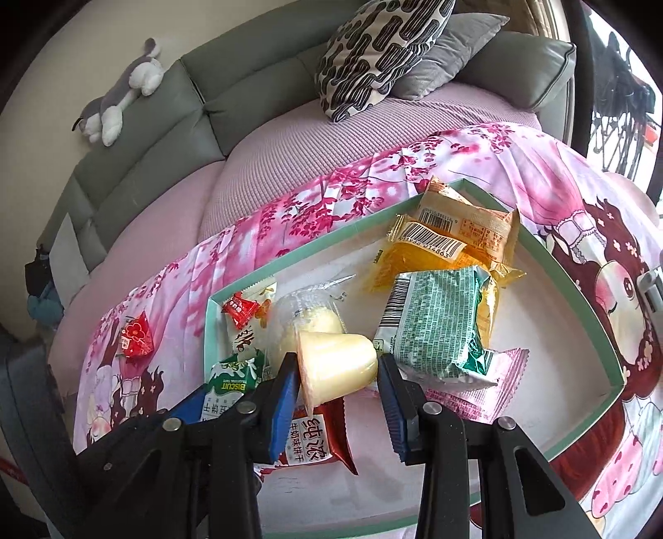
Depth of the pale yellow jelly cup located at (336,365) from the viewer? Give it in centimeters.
10.4
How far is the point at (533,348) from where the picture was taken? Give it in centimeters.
13.5
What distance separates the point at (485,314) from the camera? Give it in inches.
5.2
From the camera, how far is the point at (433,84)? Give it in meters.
0.366
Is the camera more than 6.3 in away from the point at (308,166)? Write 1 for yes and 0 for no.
1
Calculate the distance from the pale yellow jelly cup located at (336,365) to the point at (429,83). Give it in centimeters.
55.5
